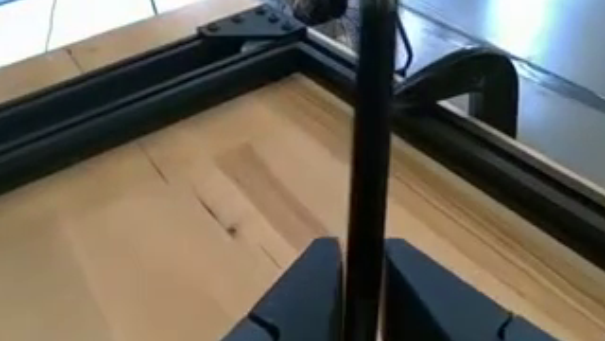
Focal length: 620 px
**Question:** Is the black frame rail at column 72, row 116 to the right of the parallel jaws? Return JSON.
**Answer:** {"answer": false}

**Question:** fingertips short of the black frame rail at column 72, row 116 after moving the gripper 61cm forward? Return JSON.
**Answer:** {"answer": false}

